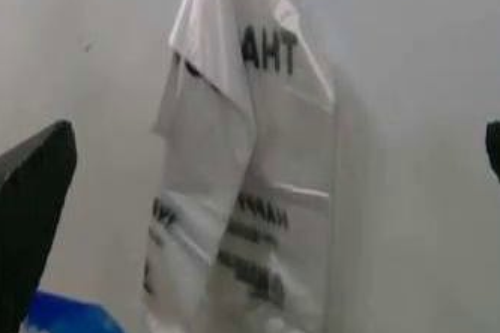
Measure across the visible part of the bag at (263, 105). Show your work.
Actual size ≈ 18.8 cm
Opposite edges: (163, 98), (334, 110)
Size in pixels = sqrt((334 - 163)^2 + (110 - 98)^2) = 171 px
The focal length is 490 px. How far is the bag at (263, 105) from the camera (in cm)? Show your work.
Depth = focal length * actual size / size in pixels = 490 * 18.8 / 171 = 53.9 cm
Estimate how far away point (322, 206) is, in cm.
49.7
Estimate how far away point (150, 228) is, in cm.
56.3
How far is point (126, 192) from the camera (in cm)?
66.4
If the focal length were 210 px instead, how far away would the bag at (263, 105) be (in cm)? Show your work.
Depth = focal length * actual size / size in pixels = 210 * 18.8 / 171 = 23.1 cm
